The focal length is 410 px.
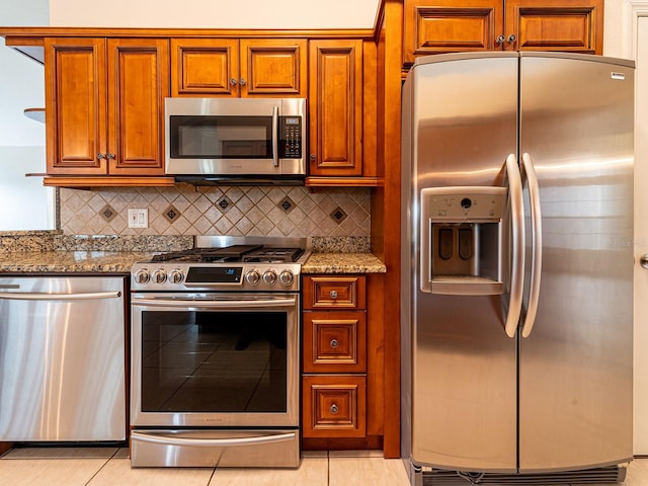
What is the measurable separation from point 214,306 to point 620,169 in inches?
67.8

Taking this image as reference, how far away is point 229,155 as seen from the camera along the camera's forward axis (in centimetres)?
208

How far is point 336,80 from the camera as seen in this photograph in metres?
2.13

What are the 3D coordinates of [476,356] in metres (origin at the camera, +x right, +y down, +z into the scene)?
(0.59, 0.44, 1.58)

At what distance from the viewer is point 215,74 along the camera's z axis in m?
2.14

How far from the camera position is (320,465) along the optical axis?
1.86 m

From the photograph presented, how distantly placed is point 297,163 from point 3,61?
3.09 m

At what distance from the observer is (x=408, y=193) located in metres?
1.68

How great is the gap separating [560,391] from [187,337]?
1542 mm

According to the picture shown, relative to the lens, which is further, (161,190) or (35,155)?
(35,155)

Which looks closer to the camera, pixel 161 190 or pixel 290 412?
pixel 290 412

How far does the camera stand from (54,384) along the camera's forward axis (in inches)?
72.6

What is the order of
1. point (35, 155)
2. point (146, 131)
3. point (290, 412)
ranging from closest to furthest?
point (290, 412) < point (146, 131) < point (35, 155)

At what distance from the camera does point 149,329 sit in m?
1.83

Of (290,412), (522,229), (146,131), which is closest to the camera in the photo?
(522,229)

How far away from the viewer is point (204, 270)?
181 centimetres

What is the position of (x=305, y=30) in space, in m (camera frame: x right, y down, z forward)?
(-0.10, -1.10, 2.12)

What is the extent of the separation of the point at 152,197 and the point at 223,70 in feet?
2.94

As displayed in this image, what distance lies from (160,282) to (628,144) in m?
1.98

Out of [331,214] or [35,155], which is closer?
[331,214]

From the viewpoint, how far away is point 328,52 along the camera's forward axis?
2.13m

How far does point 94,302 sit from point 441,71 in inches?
69.1

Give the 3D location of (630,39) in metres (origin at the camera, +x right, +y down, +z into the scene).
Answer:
(1.37, -0.91, 1.83)
